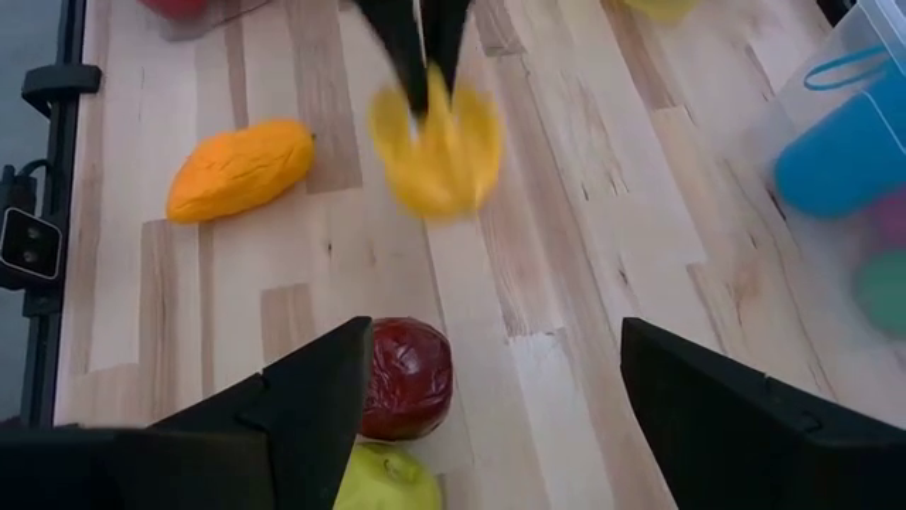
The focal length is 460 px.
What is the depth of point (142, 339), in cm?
33.2
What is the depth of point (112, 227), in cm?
36.0
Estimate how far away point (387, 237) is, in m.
0.367
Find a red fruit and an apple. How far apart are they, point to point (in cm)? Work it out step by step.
Red fruit: at (411, 384), depth ~ 26.3 cm
Apple: at (388, 482), depth ~ 25.2 cm
Offset across the image ~ 5.2 cm
Depth offset = 26.3 - 25.2 = 1.1 cm
Distance = sqrt(offset across the image**2 + depth offset**2) = sqrt(5.2**2 + 1.1**2) = 5.3 cm
